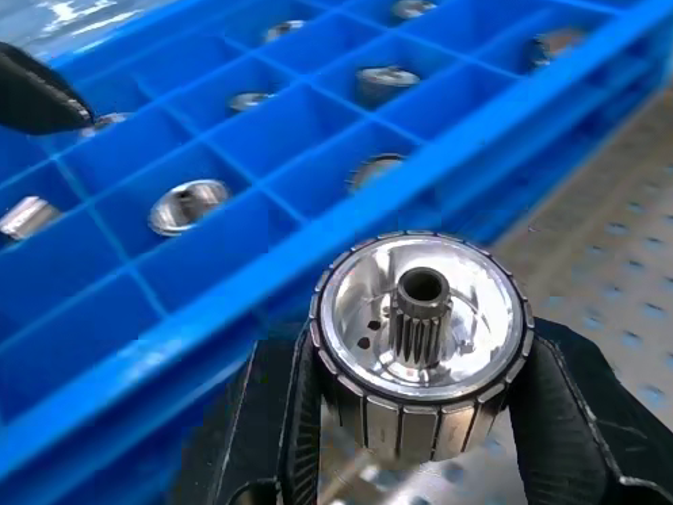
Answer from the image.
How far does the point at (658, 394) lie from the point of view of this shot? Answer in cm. Roughly 15.9 cm.
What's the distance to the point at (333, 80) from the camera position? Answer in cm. It's 25.2 cm away.
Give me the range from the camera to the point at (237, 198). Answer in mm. The depth is 194 mm.
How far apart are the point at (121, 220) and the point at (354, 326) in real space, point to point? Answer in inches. Around 6.4 in, point to point.
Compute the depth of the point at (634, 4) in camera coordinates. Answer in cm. It's 22.2 cm away.
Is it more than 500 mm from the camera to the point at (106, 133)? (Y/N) N
